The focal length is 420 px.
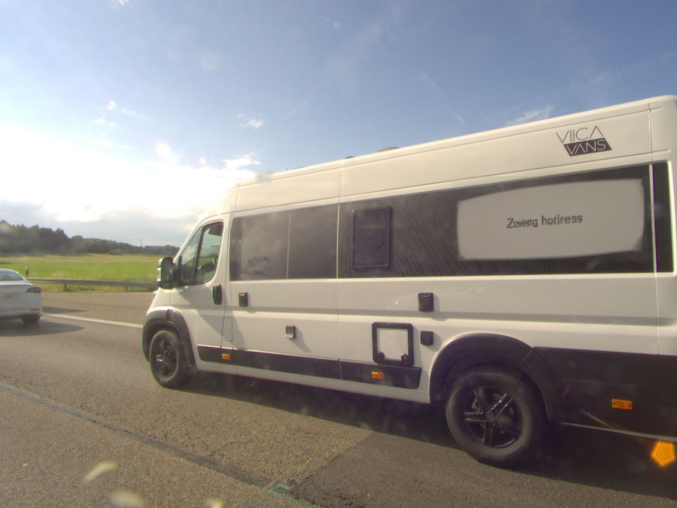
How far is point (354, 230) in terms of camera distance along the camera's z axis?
374 cm

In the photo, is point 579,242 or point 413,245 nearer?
point 579,242

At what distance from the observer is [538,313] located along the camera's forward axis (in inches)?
111

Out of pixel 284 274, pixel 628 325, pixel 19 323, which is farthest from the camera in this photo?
pixel 19 323

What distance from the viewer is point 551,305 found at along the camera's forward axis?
277 centimetres

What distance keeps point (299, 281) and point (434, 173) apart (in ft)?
5.33

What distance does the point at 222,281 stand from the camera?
4718mm

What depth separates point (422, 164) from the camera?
345cm

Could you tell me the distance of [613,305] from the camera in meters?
2.55

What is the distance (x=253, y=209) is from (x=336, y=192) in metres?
1.09

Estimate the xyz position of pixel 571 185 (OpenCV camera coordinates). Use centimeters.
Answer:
(159, -45, 276)

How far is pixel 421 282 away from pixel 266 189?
80.2 inches

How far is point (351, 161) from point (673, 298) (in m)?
2.64

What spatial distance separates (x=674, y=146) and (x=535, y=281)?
1140 mm

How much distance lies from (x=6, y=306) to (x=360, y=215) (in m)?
10.7

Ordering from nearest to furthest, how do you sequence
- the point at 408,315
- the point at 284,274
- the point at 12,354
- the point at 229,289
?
the point at 408,315, the point at 284,274, the point at 229,289, the point at 12,354

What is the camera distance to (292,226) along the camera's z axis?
4.15 m

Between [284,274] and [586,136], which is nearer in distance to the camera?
[586,136]

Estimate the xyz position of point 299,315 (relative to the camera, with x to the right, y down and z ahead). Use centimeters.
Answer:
(-38, 57, 406)

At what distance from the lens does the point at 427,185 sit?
11.1 ft

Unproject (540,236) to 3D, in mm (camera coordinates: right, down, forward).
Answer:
(1445, -118, 2911)

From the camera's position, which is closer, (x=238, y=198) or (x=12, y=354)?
(x=238, y=198)

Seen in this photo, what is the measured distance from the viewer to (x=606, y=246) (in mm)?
2594
